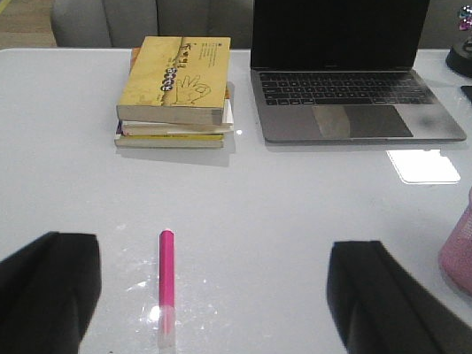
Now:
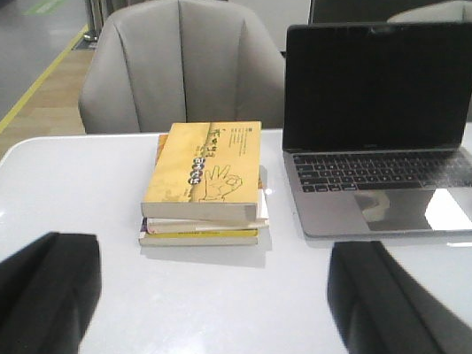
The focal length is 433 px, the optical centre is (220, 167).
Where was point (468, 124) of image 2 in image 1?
[420, 50]
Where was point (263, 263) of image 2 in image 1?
[227, 163]
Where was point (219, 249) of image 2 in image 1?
[188, 150]
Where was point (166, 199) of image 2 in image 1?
[140, 103]
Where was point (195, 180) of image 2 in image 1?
[167, 88]
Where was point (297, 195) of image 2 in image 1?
[260, 108]
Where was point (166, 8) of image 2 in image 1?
out of view
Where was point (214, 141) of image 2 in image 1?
[185, 53]
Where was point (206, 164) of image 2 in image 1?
[178, 73]
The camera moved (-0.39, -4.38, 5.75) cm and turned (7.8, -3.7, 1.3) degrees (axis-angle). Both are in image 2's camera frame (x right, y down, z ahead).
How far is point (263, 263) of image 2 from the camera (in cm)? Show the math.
Match in image 1: (227, 163)
Lens distortion: small
Without the rotation = (227, 163) rotated by (-7.8, 3.7, -1.3) degrees = (256, 222)
Parallax in y = 222 - 263 = -41 px
Pixels from centre = 222 - 167 = 55 px
Depth = (focal length * move down - pixels from centre * move ahead) / parallax = (433 * (-4.38) - 55 * 5.75) / (-41) = (-1896.54 - 316.25) / (-41) = -2212.79 / (-41) = 54.0 cm
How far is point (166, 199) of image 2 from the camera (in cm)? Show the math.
Match in image 1: (140, 103)
Lens distortion: small
Without the rotation = (140, 103) rotated by (-7.8, 3.7, -1.3) degrees = (169, 164)
Parallax in y = 164 - 199 = -35 px
Pixels from centre = 164 - 167 = -3 px
Depth = (focal length * move down - pixels from centre * move ahead) / parallax = (433 * (-4.38) - (-3) * 5.75) / (-35) = (-1896.54 - (-17.25)) / (-35) = -1879.29 / (-35) = 53.7 cm
